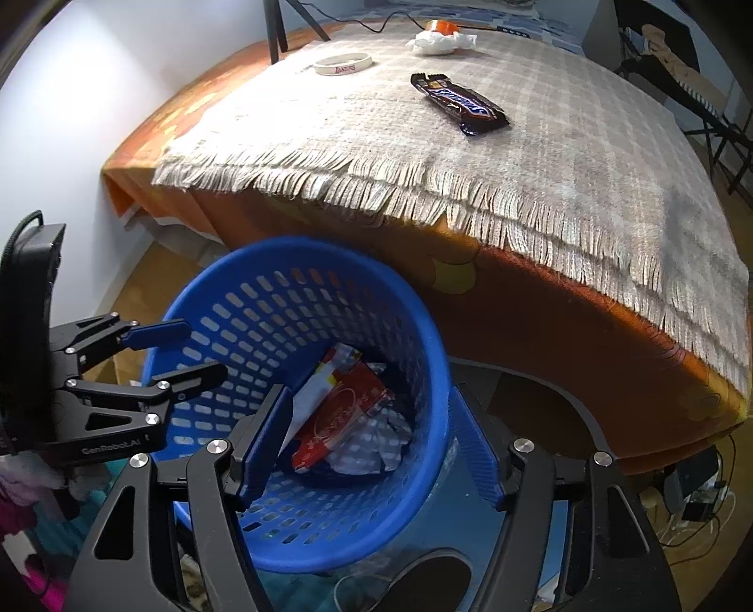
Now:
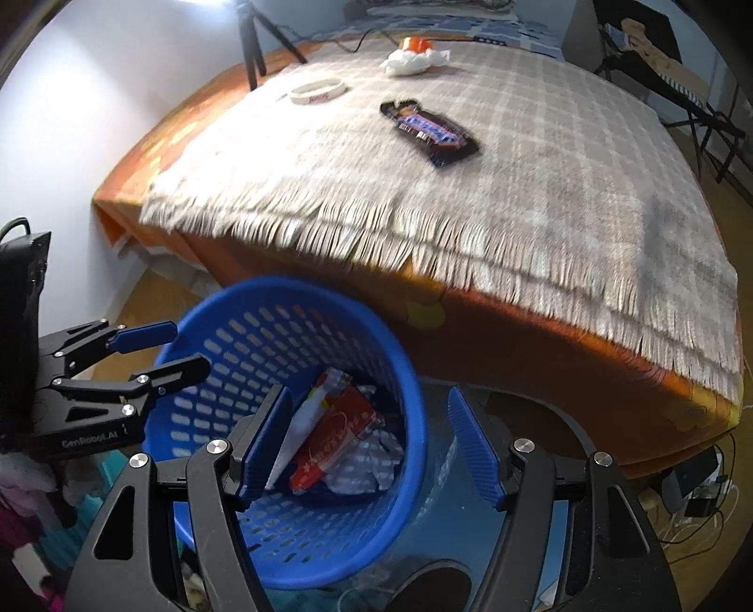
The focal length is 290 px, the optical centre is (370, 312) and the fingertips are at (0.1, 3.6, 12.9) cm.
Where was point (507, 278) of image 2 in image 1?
[539, 242]
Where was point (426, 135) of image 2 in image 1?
[457, 105]
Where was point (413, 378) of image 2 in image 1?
[438, 343]
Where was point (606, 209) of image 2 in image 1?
[629, 191]
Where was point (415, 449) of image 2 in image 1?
[438, 421]
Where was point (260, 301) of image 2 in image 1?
[274, 264]
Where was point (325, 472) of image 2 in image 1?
[330, 450]
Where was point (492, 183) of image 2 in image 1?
[521, 156]
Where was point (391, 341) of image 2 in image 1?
[417, 304]
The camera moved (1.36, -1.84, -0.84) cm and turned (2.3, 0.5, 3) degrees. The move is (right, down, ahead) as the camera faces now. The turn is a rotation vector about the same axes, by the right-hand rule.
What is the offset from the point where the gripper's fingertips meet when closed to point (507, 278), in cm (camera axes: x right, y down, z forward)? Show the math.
Match in image 1: (539, 242)
Lens distortion: too large to triangulate
Estimated depth: about 14.3 cm
Right of the camera: about 7.4 cm
Down from the camera: about -1.9 cm
Offset = (right, down, depth) - fingertips = (7.4, -1.9, 14.3) - (0.1, 3.6, 12.9) = (7.3, -5.5, 1.4) cm
Between the fingers? no
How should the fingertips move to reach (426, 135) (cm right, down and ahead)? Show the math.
Match in image 1: (457, 105)
Lens distortion: too large to triangulate
Estimated depth: about 18.0 cm
Right of the camera: about 4.1 cm
Down from the camera: about -12.9 cm
Offset = (right, down, depth) - fingertips = (4.1, -12.9, 18.0) - (0.1, 3.6, 12.9) = (4.0, -16.5, 5.1) cm
Between the fingers? no
